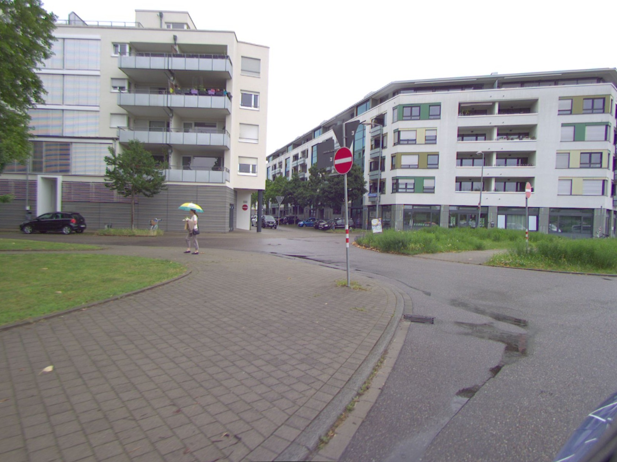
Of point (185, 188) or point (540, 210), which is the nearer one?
point (185, 188)

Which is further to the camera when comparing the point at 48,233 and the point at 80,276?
the point at 48,233

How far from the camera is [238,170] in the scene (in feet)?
106

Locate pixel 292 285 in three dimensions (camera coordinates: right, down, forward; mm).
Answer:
(-356, 1131, 8221)

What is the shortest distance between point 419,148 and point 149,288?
43185 millimetres

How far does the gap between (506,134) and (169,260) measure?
49.1m

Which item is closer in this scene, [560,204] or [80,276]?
[80,276]

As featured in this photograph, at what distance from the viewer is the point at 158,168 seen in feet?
87.9

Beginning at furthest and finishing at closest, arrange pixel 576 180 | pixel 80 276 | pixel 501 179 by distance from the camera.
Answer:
pixel 501 179 > pixel 576 180 > pixel 80 276

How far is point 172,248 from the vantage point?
17.3m

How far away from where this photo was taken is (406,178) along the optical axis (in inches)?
1817

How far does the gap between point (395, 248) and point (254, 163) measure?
1843 cm

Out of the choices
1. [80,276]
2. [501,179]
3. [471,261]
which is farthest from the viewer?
[501,179]

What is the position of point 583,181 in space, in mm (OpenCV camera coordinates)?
(29199, -5072, 41818)

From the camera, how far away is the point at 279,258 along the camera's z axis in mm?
14216

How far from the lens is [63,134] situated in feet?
98.6

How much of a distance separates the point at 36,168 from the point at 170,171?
10.4m

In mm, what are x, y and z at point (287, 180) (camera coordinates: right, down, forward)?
(-4043, -9389, 73302)

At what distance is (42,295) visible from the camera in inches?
224

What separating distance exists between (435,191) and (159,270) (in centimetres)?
4231

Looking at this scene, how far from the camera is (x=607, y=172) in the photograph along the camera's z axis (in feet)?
135

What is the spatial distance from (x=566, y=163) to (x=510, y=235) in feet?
73.8

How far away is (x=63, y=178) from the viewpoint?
28771 millimetres
